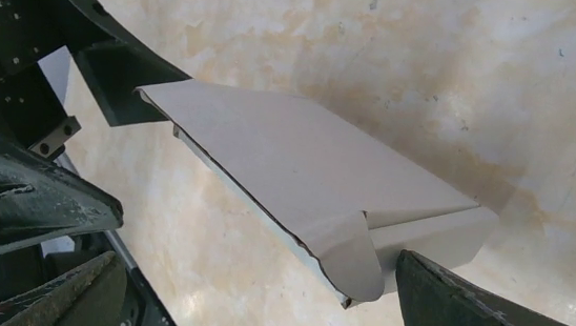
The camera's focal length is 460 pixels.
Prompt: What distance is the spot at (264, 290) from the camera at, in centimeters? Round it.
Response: 32

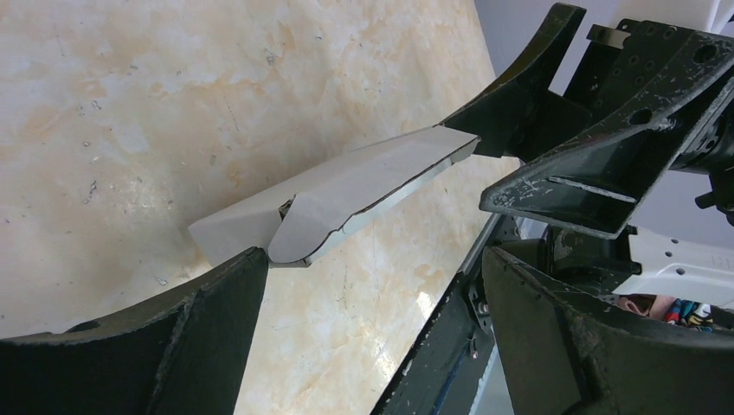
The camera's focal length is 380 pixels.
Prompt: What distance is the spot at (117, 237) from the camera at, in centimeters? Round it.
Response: 17

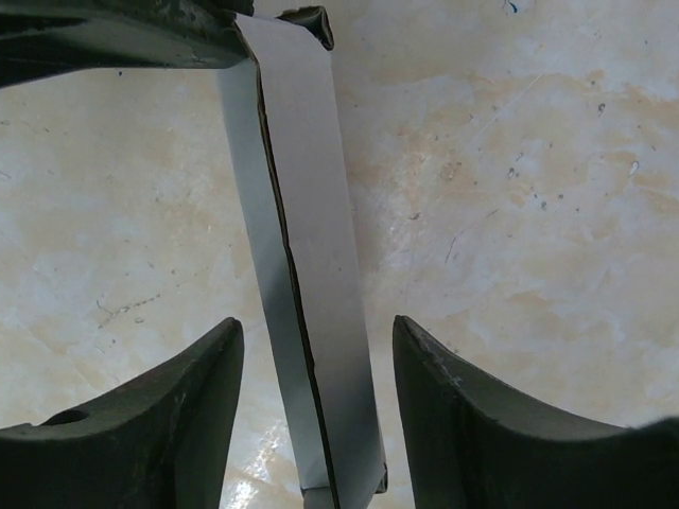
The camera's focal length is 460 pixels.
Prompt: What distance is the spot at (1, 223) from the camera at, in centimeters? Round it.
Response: 18

